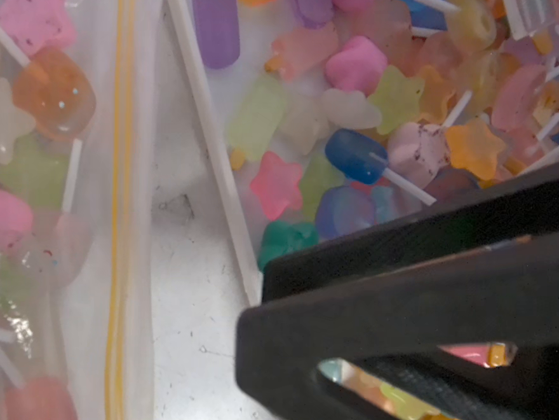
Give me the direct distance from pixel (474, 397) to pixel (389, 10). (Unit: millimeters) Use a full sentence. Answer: In the real scene, pixel (474, 397) and pixel (389, 10) are separated by 134mm, point to point.
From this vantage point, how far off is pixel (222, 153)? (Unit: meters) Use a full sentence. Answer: The range from the camera to pixel (222, 153) is 0.148m.
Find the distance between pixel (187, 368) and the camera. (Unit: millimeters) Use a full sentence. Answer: From the viewpoint of this photo, pixel (187, 368) is 141mm away.
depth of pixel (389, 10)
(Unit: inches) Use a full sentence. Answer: Pixel (389, 10) sits 7.5in from the camera.
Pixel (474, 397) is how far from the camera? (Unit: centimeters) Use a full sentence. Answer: The z-distance from the camera to pixel (474, 397) is 11.5cm.
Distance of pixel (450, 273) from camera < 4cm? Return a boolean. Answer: false
